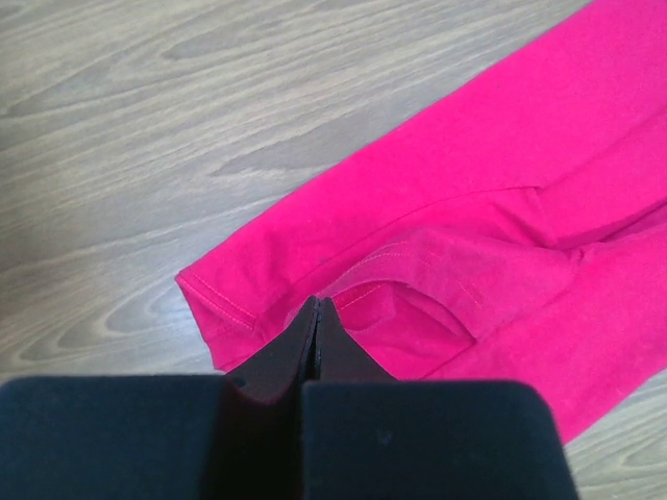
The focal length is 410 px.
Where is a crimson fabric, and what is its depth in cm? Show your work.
Position in the image: (487, 244)
Opposite edges: (403, 124), (592, 422)
Size in pixels = √((592 - 403)² + (422 - 124)²) = 353 px
Actual size ≈ 24.0 cm
Distance = focal length × actual size / size in pixels = 410 × 24.0 / 353 = 27.9 cm
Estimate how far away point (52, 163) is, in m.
0.287
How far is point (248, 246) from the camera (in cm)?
27.0
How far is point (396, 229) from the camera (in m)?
0.280
